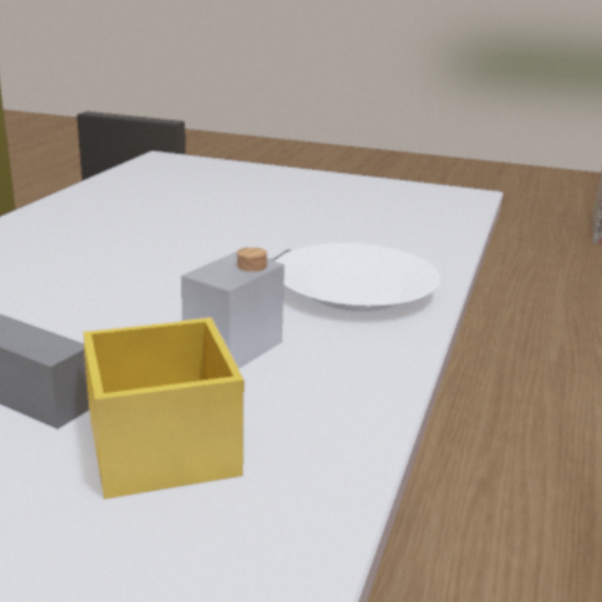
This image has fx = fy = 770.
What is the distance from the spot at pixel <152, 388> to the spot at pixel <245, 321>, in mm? 173
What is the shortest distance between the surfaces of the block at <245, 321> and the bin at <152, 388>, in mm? 47
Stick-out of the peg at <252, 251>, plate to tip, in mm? 13
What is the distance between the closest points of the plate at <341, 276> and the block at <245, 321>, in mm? 58
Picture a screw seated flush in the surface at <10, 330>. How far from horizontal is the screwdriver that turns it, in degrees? 90
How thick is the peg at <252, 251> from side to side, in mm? 25
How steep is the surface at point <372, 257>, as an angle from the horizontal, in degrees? 29
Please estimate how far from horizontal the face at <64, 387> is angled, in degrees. 90
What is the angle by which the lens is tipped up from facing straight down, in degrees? 66
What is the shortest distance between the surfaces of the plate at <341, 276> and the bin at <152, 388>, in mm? 176
